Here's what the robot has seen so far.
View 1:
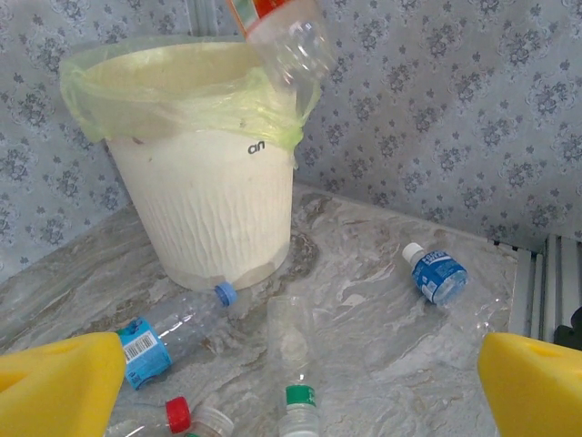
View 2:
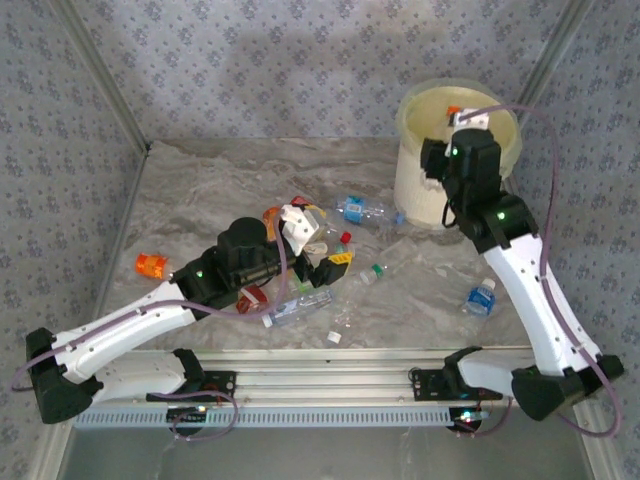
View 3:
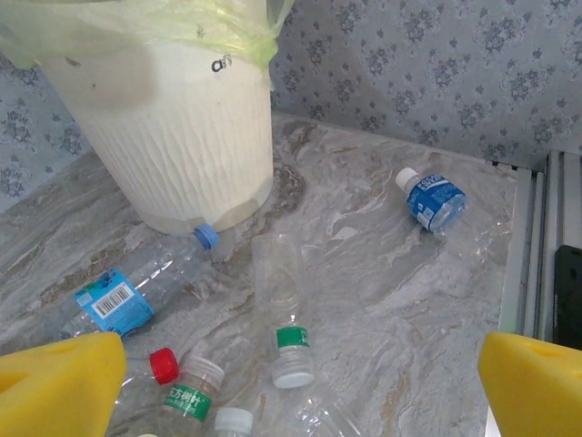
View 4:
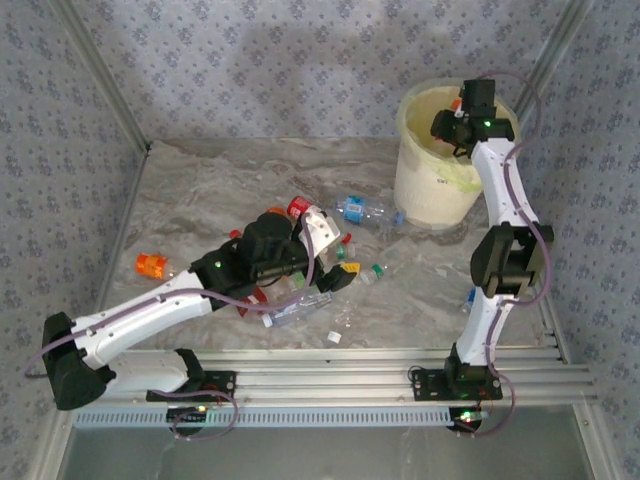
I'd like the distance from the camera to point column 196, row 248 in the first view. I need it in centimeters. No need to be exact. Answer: Close to 47 centimetres.
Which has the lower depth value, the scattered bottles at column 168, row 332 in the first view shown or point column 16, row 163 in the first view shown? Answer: That's the scattered bottles at column 168, row 332 in the first view shown.
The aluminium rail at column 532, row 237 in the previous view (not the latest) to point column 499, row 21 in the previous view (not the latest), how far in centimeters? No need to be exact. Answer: I'd say 31 centimetres.
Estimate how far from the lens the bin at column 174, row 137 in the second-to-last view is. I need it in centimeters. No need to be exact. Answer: Around 36 centimetres.
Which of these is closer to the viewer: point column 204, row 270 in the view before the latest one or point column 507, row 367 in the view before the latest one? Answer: That would be point column 507, row 367 in the view before the latest one.
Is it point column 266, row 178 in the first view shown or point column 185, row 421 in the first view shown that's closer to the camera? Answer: That would be point column 185, row 421 in the first view shown.
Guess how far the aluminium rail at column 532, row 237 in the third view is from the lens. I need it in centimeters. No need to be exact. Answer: Approximately 48 centimetres.
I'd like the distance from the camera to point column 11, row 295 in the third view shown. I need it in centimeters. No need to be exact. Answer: Its depth is about 45 centimetres.
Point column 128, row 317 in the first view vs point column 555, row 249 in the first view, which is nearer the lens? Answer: point column 128, row 317 in the first view
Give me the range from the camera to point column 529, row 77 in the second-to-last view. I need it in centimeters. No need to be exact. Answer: Maybe 53 centimetres.
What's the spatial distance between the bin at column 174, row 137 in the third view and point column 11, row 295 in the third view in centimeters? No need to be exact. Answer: Around 31 centimetres.
